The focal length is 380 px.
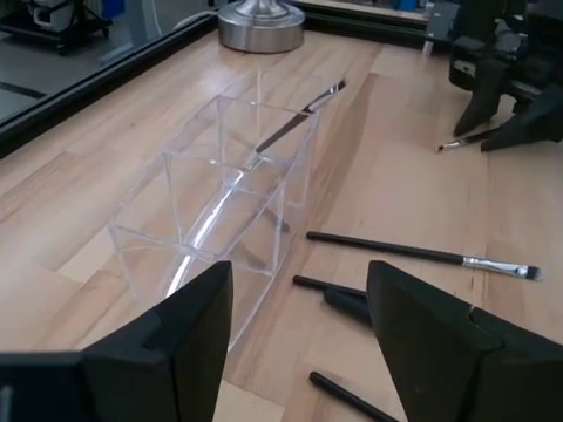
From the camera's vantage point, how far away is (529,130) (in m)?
0.35

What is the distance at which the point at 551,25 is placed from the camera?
0.33 metres

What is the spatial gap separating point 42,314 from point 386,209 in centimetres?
23.5

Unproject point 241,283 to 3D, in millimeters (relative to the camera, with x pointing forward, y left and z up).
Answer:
(229, 25, -44)

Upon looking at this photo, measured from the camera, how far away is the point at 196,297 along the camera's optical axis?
0.08 meters

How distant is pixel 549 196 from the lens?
1.025 feet

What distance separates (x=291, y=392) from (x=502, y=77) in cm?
35.2

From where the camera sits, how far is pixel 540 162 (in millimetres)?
349

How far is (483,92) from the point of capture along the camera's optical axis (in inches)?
14.90

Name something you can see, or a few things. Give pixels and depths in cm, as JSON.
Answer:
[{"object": "container", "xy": [230, 192], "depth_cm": 28.9}]

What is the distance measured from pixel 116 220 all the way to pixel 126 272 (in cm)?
4.7

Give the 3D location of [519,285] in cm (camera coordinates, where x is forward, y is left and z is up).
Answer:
(24.2, -14.9, -4.7)

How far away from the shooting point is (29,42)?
8.815ft

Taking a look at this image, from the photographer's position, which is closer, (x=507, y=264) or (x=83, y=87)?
(x=507, y=264)

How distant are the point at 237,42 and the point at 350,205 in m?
0.33

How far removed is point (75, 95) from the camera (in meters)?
0.36

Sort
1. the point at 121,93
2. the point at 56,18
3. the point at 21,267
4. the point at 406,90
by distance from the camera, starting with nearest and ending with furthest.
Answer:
the point at 21,267 < the point at 121,93 < the point at 406,90 < the point at 56,18

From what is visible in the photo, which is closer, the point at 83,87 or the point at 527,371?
the point at 527,371
